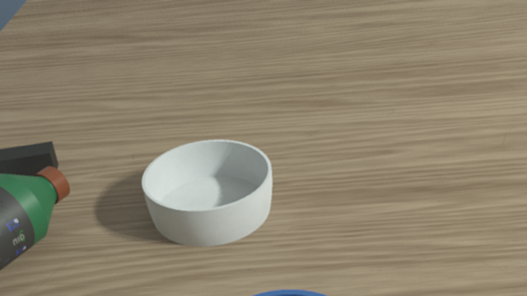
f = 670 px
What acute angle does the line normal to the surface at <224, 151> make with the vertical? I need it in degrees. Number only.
87
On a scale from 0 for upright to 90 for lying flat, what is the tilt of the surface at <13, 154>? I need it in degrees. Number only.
88
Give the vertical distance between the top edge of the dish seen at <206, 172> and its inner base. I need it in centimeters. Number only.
3.5
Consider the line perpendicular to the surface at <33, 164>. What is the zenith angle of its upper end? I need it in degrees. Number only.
90
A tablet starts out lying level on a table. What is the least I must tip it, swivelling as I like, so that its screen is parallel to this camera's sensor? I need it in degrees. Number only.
59
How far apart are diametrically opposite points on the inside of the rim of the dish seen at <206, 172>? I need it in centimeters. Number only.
10.2
